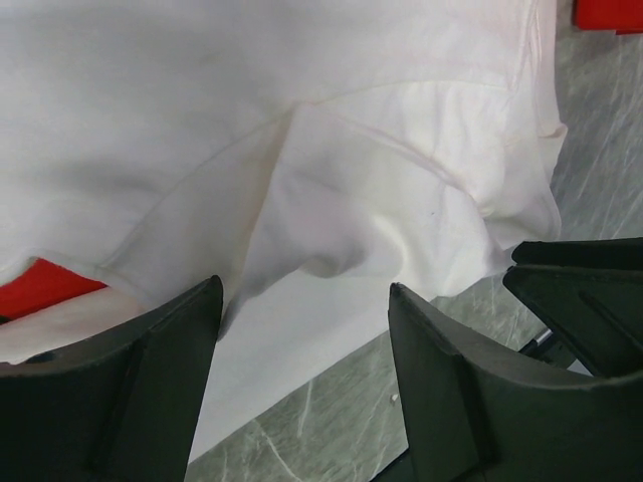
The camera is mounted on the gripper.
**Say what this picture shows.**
A close view of a rumpled white garment lying on a grey marbled surface, with dark gripper fingers reaching in from the bottom.

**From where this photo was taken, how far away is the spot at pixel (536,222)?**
0.274 m.

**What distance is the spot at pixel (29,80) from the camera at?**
0.115 m.

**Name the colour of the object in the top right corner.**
It is red.

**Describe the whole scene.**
A wrinkled piece of white clothing with visible seams is spread over a grey surface with pale, marble-like veins. Dark gripper fingers come in at the bottom, and another dark, angular part is at the right edge. Patches of red show at the left edge and in the top right corner.

